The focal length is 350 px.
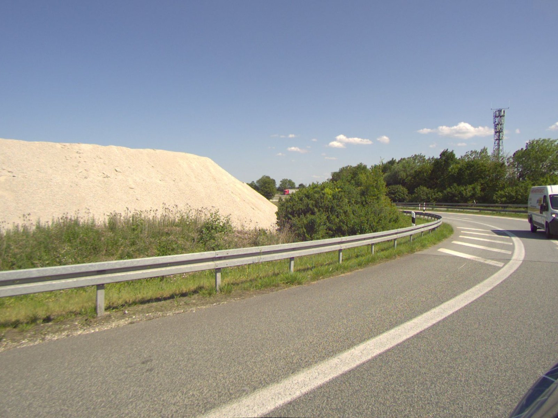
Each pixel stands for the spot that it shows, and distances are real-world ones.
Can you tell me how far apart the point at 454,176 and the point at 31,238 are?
78548 mm

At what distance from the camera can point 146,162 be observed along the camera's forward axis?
35063 millimetres

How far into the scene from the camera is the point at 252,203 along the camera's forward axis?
37.2m

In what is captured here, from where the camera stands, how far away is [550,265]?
8690mm

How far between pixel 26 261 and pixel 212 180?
2629cm

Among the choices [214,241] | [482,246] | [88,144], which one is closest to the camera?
[482,246]

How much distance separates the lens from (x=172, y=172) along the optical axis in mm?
35350

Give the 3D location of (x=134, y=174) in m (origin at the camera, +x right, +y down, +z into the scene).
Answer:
(-13.66, -3.17, 32.59)

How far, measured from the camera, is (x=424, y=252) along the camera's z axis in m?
11.6

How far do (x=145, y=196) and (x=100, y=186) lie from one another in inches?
144

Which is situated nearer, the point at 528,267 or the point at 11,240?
the point at 528,267

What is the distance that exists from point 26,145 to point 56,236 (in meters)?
21.1

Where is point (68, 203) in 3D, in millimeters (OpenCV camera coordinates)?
(-15975, -386, 26003)

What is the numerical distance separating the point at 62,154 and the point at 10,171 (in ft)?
16.0

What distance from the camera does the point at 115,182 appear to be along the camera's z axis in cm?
2997

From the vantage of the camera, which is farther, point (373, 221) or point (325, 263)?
point (373, 221)

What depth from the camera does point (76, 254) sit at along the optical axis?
12991 millimetres

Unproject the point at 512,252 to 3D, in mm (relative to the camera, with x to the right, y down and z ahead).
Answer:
(7619, 1356, 11450)

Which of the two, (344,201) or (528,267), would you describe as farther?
(344,201)

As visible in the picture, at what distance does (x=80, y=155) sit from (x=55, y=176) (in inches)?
158

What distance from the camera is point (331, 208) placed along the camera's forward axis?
21.2 m

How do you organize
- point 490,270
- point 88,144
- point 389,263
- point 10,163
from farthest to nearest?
point 88,144, point 10,163, point 389,263, point 490,270

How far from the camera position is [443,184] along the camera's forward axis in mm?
78667
